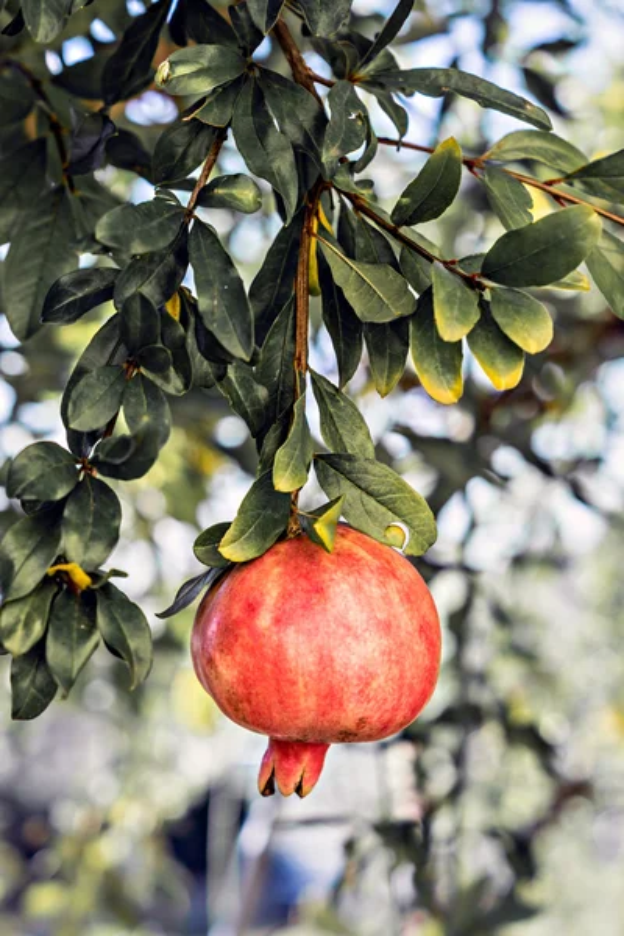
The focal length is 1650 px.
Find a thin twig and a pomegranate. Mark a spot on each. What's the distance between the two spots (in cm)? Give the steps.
Thin twig: pixel (409, 242), depth ≈ 60.6 cm
Pomegranate: pixel (317, 649), depth ≈ 58.3 cm
Difference in the image plane ≈ 15.1 cm
Depth difference = 60.6 - 58.3 = 2.3 cm
Total distance = sqrt(difference in the image plane^2 + depth difference^2) = sqrt(15.1^2 + 2.3^2) = 15.3 cm
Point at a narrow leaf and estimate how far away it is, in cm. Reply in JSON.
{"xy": [256, 521], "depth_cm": 59.8}
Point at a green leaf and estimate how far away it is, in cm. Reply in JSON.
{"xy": [465, 89], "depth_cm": 61.5}
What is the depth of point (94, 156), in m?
0.679
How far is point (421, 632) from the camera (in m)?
0.609
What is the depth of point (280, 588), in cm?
59.0
